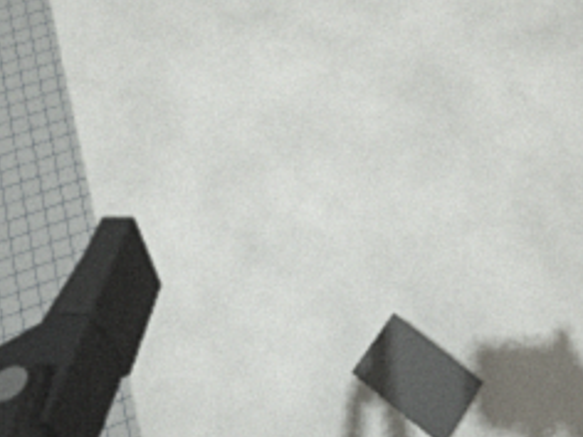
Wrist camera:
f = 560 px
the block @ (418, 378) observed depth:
32 centimeters
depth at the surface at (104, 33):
44 centimeters
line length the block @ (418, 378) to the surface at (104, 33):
34 centimeters
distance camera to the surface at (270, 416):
36 centimeters
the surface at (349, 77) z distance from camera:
41 centimeters
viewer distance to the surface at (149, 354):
38 centimeters
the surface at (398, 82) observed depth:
40 centimeters
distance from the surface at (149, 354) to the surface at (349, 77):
23 centimeters
